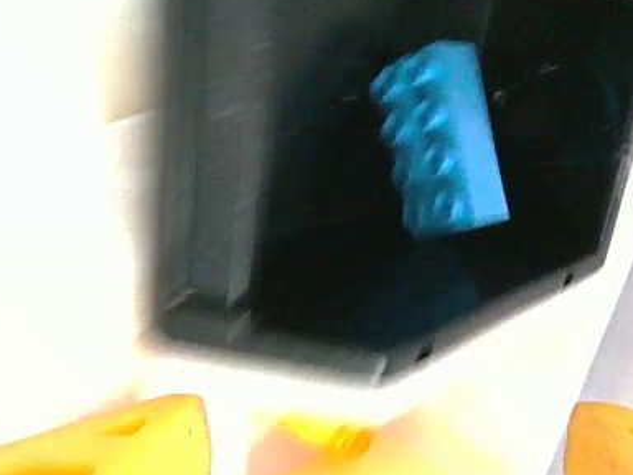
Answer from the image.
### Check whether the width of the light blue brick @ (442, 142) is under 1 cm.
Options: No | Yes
No

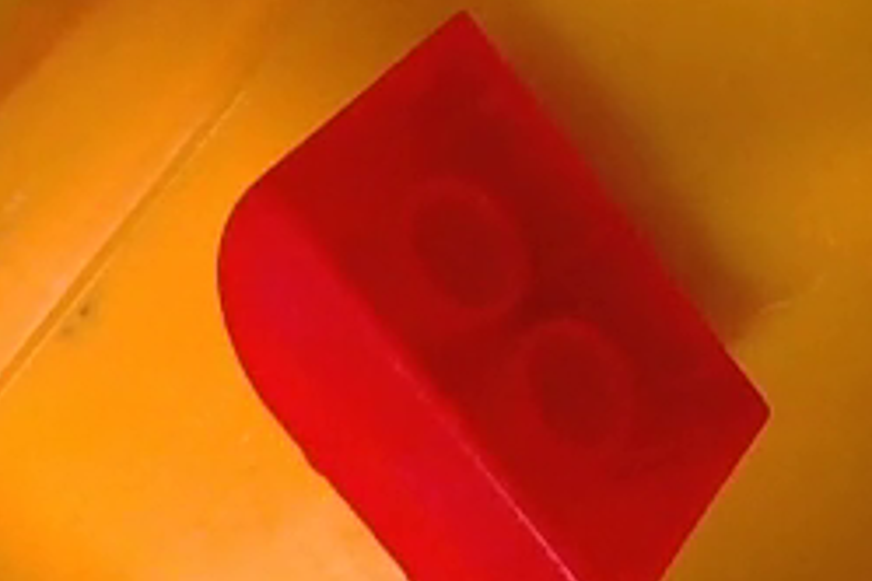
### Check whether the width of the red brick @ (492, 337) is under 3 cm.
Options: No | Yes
No

